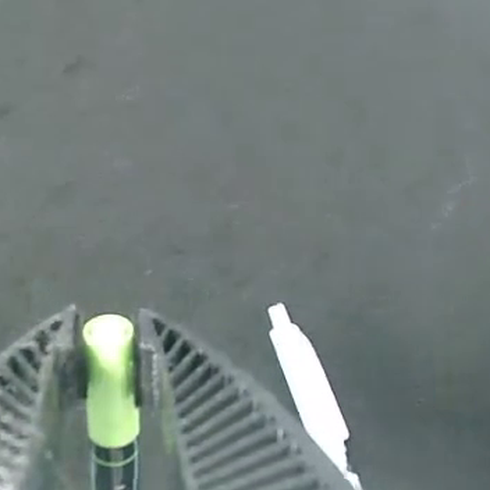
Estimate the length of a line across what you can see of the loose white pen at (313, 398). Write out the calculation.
Real span ≈ 1.6 cm
Opposite edges: (295, 406), (331, 391)
Span in pixels = √((331 − 295)² + (406 − 391)²) = 39 px
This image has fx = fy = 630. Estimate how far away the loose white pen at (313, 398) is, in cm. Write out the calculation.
Depth = focal length × real span ÷ span in pixels = 630 × 1.6 ÷ 39 = 25.8 cm
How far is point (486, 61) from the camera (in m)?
0.34
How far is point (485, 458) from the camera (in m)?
0.24
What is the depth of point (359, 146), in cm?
31.8
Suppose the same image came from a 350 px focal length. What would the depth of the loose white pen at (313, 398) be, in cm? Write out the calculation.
Depth = focal length × real span ÷ span in pixels = 350 × 1.6 ÷ 39 = 14.4 cm
